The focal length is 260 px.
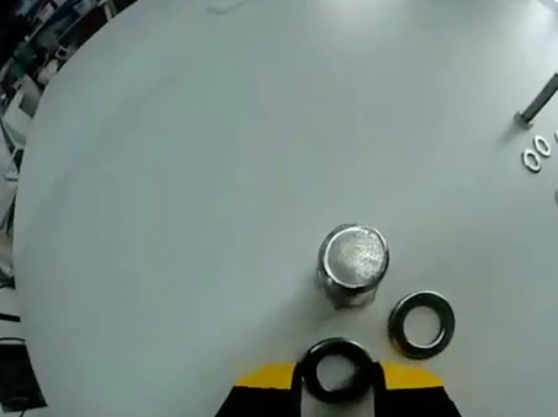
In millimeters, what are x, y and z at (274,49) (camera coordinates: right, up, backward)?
(-12, 146, -209)

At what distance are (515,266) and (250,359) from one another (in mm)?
162

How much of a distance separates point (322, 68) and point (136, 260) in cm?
19.6

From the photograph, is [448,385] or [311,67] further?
[311,67]

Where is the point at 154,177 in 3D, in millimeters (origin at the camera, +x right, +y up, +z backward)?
(-96, 26, -184)

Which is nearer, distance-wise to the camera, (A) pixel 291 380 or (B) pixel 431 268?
(A) pixel 291 380

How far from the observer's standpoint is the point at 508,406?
73 millimetres

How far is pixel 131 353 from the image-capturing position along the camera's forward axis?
143 millimetres

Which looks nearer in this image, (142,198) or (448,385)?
(448,385)

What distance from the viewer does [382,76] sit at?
16.8cm

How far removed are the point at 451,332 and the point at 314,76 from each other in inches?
7.58

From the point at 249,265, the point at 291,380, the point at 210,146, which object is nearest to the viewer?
the point at 291,380

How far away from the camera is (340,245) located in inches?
2.50

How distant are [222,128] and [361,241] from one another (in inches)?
5.94

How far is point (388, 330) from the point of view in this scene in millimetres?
107

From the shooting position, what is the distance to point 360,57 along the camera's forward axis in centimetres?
18.2

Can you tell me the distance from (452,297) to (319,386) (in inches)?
3.29

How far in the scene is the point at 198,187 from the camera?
16.8 cm

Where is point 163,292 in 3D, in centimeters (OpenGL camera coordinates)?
(-7.6, -4.9, -14.9)

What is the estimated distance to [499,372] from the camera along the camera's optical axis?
0.084 m

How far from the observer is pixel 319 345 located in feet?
0.364

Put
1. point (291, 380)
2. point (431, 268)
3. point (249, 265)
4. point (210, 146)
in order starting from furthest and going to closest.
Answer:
point (210, 146)
point (249, 265)
point (431, 268)
point (291, 380)

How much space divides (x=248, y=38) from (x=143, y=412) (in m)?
0.336
